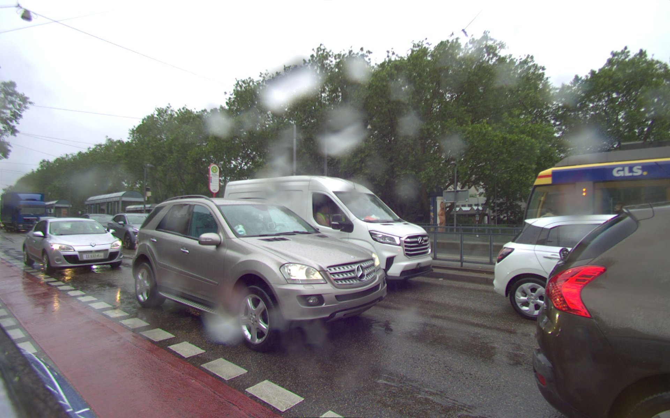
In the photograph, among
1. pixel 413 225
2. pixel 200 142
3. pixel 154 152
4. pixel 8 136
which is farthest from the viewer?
pixel 200 142

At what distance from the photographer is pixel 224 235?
431 centimetres

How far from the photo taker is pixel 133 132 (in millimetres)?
71984

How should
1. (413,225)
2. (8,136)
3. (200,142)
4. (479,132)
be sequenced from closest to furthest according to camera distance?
(413,225) → (479,132) → (8,136) → (200,142)

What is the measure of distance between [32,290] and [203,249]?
17.1 ft

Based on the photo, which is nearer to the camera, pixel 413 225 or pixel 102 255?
pixel 413 225

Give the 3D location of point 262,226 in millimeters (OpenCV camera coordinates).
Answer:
(-989, 275, 5136)

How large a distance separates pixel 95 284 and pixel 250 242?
231 inches

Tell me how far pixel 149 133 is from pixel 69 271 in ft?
198

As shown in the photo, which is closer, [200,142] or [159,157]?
[159,157]

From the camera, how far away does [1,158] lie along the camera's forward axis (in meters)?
37.9

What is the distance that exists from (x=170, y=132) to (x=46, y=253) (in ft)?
191

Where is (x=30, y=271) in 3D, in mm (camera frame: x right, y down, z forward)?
(-8349, 1720, 9706)

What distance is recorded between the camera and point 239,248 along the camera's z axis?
4063 millimetres

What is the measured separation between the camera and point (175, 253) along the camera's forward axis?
4909 millimetres

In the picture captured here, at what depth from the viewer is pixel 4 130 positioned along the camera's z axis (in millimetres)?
33174

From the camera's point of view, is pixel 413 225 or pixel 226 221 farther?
pixel 413 225

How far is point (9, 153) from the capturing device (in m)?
37.1

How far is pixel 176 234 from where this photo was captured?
5.02 meters

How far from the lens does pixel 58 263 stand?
348 inches

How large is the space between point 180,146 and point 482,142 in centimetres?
4207

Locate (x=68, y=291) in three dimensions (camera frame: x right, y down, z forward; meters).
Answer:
(-6.63, 2.07, 8.82)

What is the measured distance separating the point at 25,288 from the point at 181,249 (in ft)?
16.6
